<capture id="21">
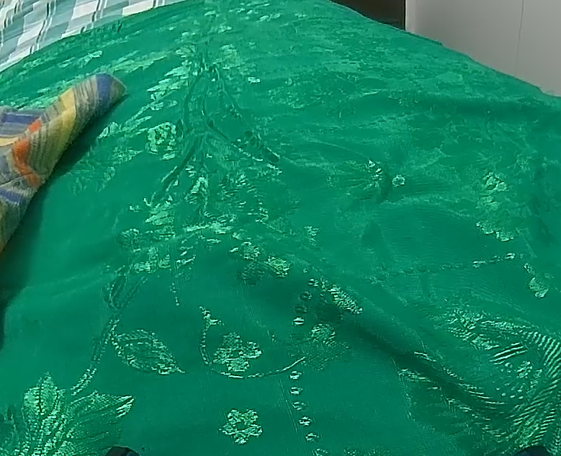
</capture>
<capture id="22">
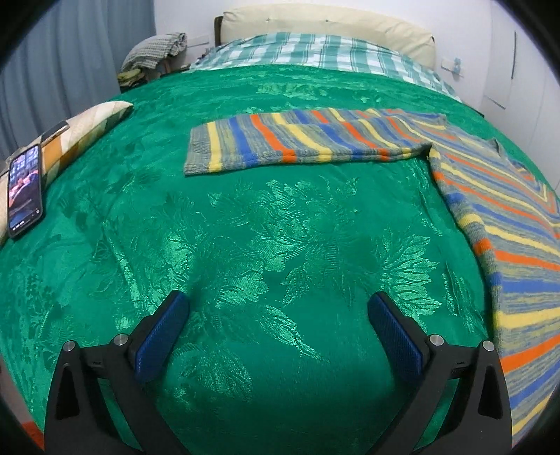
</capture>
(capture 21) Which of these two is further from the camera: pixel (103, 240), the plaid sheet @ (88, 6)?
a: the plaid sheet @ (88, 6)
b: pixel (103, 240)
a

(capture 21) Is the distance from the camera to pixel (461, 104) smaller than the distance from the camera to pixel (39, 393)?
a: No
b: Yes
a

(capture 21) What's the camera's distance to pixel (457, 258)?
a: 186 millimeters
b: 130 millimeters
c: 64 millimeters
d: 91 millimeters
b

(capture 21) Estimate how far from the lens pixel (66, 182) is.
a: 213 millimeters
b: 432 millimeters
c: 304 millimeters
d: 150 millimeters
a

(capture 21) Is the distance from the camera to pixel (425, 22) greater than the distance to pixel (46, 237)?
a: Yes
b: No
a

